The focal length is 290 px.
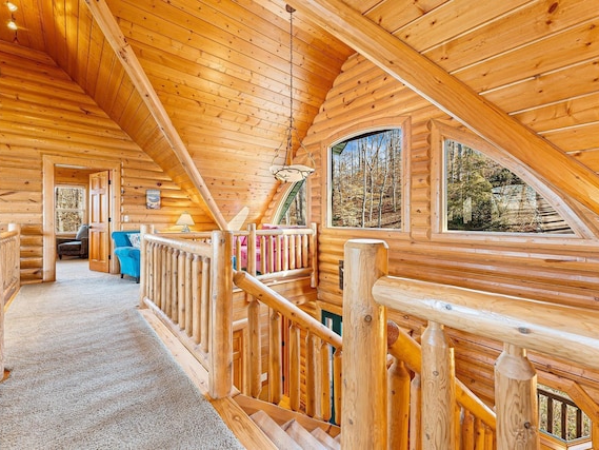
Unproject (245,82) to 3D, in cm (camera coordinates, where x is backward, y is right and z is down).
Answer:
(-393, -71, -189)

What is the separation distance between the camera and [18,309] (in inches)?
130

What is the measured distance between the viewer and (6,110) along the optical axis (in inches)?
178

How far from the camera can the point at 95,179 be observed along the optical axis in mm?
5744

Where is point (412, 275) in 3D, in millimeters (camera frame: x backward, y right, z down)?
(-3881, 1507, 673)

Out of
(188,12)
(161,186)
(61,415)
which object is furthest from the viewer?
(161,186)

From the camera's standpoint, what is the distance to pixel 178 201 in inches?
237

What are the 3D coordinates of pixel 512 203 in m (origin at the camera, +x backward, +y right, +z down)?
(-3.15, 2.32, -0.23)

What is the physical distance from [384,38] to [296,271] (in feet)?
11.9

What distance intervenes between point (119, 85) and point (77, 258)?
601 cm

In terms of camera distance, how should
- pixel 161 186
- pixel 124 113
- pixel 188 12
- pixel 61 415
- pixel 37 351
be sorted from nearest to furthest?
pixel 61 415
pixel 37 351
pixel 188 12
pixel 124 113
pixel 161 186

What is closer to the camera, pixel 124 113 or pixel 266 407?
pixel 266 407

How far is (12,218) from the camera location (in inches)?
179

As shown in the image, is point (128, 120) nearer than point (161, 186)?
Yes

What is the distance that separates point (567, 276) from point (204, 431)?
334 centimetres

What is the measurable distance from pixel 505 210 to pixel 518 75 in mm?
1945

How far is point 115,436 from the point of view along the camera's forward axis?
1.43 metres

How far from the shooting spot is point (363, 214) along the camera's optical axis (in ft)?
15.2

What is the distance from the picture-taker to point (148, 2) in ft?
9.55

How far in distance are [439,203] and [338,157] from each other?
6.46ft

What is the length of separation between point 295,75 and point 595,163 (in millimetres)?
3552

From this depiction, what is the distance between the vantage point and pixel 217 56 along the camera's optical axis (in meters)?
3.52

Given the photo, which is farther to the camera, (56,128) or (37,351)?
(56,128)
